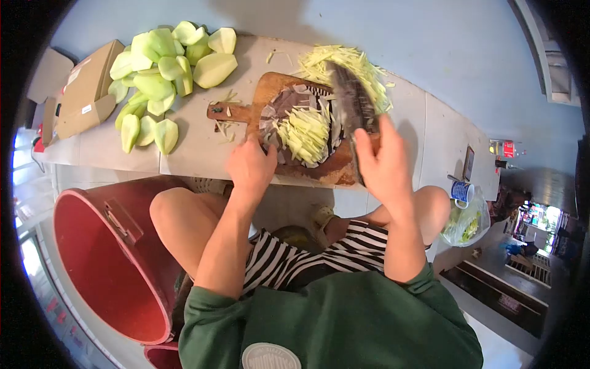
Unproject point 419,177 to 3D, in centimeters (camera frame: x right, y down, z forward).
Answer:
(41.3, -1.9, 57.9)

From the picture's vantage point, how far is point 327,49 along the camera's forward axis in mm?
384

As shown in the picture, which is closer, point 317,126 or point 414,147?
point 317,126

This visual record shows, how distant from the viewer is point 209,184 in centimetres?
65.6

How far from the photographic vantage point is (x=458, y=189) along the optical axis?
596mm

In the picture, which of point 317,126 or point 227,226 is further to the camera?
point 317,126

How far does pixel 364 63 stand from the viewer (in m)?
0.402

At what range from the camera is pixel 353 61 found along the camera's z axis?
392mm

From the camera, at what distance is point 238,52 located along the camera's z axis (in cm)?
37.5

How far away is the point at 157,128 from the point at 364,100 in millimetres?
424

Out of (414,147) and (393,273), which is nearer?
(393,273)

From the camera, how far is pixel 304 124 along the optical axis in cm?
39.3

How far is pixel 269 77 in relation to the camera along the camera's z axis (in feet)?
1.249

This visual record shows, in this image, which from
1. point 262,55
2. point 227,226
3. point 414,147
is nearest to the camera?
point 227,226

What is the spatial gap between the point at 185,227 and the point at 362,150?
0.293 m

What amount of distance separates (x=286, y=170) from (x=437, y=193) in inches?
15.27

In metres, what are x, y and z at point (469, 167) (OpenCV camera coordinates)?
(0.821, -0.075, 0.653)

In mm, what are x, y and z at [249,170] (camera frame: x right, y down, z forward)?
(-92, -22, 317)

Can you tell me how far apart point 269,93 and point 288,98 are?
0.151 ft

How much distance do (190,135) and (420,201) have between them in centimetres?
57.9

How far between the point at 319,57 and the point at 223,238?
0.455 m

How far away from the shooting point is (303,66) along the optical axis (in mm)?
413

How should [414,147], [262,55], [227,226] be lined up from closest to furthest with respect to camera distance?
[227,226] < [262,55] < [414,147]
